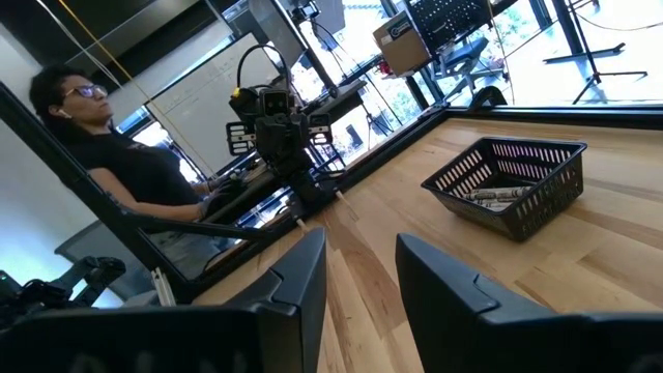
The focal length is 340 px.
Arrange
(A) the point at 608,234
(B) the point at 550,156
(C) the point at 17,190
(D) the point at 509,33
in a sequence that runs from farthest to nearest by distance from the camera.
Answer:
1. (D) the point at 509,33
2. (C) the point at 17,190
3. (B) the point at 550,156
4. (A) the point at 608,234

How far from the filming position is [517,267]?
312 millimetres

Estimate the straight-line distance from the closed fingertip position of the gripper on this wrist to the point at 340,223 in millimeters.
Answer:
533

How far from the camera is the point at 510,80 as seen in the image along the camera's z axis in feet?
11.000

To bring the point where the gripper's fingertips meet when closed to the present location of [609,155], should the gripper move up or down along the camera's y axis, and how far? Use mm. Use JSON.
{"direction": "up", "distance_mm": 53}

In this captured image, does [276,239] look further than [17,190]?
No

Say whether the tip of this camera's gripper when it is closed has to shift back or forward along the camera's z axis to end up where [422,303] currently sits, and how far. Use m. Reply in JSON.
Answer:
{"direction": "back", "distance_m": 0.026}

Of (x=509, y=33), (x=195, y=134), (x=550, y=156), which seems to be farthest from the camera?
(x=509, y=33)

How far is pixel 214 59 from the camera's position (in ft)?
10.381

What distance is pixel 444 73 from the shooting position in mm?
3476

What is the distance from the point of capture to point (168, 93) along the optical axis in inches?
123.00

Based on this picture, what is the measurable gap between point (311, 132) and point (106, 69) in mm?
3574

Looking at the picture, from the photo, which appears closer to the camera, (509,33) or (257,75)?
(257,75)

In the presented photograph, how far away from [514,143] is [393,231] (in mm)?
202

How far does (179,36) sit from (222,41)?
1.347 ft

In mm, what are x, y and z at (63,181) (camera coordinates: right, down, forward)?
(-537, -11, 650)

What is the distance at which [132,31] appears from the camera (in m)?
3.214

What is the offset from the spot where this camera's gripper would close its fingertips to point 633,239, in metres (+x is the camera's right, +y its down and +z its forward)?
(0.226, 0.023, 0.158)

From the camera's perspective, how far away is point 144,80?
337.7 cm

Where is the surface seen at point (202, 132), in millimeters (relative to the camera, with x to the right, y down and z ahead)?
(-1310, -534, 3228)

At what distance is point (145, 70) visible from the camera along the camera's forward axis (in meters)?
3.362

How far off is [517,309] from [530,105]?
0.593m

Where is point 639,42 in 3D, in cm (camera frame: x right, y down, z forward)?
(219.5, -105.5, 243.3)

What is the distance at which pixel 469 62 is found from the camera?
347.7 centimetres

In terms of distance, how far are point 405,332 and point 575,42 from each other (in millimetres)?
3407

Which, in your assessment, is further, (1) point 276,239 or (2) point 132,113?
(2) point 132,113

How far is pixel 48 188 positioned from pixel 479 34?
407.4 cm
